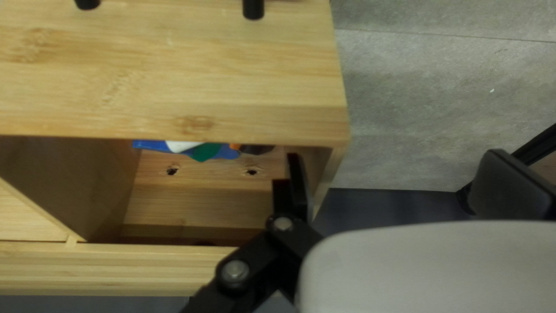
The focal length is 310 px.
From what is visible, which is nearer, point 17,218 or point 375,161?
point 17,218

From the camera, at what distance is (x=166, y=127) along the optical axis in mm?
114

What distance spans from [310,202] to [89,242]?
18.1cm

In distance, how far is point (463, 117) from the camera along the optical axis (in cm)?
35.0

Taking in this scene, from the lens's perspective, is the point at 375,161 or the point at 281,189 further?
the point at 375,161

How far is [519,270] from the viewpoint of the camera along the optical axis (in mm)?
70

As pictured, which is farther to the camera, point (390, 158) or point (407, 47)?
point (390, 158)

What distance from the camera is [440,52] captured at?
267mm

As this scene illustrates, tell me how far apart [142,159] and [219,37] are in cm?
20.6

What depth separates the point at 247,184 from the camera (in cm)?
29.8

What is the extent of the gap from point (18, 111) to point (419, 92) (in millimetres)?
315

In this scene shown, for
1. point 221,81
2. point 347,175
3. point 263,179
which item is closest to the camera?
point 221,81

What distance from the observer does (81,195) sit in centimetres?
20.7

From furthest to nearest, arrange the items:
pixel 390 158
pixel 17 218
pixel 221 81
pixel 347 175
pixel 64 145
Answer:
pixel 347 175, pixel 390 158, pixel 17 218, pixel 64 145, pixel 221 81

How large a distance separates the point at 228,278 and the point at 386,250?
0.155 ft

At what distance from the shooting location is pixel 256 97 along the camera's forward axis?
12.3 cm

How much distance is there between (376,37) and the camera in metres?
0.26

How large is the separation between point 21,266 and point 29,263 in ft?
0.05

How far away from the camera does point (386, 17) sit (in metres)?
0.24

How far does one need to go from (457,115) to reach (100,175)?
35.6cm

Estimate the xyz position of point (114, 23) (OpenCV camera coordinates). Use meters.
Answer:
(-0.071, -0.060, 0.138)

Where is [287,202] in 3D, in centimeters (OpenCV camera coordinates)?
(0.4, 1.7, 12.4)

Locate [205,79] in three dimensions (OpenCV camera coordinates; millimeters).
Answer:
(-29, -32, 126)
